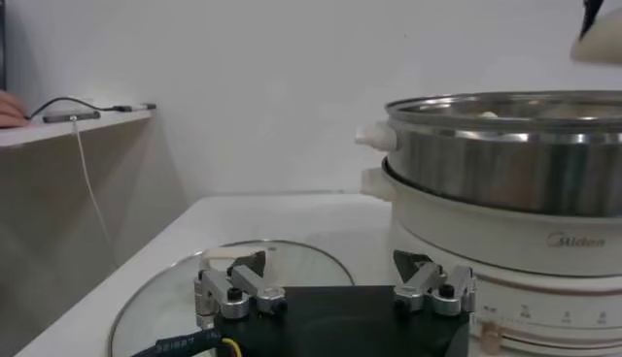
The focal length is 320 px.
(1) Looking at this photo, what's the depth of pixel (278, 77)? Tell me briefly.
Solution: Somewhere near 66.6 cm.
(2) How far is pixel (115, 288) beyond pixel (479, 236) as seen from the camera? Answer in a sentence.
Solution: Pixel (115, 288) sits 15.3 cm further back.
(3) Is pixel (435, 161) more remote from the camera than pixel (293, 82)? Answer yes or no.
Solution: No
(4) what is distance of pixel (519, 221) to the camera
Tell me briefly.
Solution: Around 25.4 cm.
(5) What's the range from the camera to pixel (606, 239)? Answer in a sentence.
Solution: It's roughly 24.0 cm from the lens.
